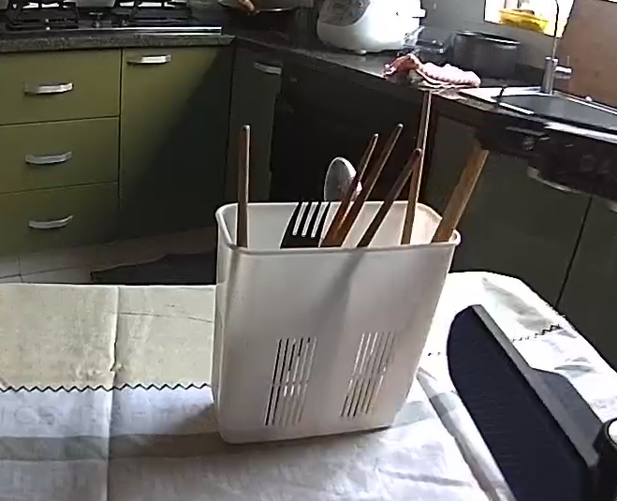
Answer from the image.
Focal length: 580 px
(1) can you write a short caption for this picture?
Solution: a container of chopsticks and cutlery stands on a cloth-covered table in a kitchen.
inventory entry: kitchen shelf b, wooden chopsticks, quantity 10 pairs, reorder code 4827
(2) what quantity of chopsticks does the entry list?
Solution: the entry lists 10 pairs of wooden chopsticks.
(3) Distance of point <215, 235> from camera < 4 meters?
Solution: yes
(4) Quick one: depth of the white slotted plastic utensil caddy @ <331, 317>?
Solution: 0.345 meters
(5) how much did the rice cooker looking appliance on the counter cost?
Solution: can't tell that from a photo
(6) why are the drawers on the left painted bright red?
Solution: they're not red, they're green
